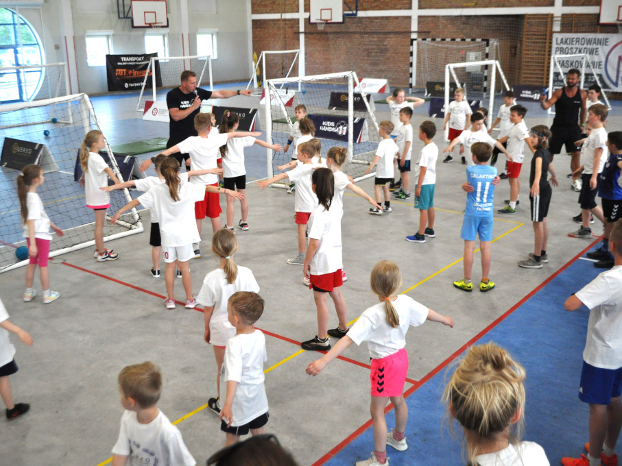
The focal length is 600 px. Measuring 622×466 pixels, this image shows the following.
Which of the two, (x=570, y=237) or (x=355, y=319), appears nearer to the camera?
(x=355, y=319)

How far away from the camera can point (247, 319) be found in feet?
11.9

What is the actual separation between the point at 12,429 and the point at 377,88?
70.5 feet

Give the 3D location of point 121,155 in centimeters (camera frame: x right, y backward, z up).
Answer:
(-372, -1169, 152)

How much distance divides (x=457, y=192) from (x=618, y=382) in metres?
7.66

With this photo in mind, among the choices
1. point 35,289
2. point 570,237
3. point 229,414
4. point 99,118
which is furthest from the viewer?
point 99,118

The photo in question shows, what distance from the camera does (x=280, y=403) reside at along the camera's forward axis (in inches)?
190

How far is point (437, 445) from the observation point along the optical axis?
4.29 metres

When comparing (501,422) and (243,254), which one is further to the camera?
(243,254)

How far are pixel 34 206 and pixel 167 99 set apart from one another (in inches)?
144

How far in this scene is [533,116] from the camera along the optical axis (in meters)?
19.5

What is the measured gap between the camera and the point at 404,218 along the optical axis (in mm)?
9657

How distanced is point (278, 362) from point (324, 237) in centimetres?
124

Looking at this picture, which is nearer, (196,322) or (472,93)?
(196,322)

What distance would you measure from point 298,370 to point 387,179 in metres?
4.77

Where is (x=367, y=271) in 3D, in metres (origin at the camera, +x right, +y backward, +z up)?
(0.72, -7.53, -0.48)

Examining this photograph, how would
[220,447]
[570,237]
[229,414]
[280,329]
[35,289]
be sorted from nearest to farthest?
[229,414]
[220,447]
[280,329]
[35,289]
[570,237]

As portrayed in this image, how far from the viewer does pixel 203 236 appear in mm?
9046

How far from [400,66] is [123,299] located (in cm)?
2480

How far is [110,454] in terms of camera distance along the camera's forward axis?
167 inches

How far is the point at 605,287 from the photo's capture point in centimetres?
362

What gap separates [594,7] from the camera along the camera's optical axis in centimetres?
2299

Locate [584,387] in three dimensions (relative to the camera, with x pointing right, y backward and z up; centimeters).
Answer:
(175, -381, -99)
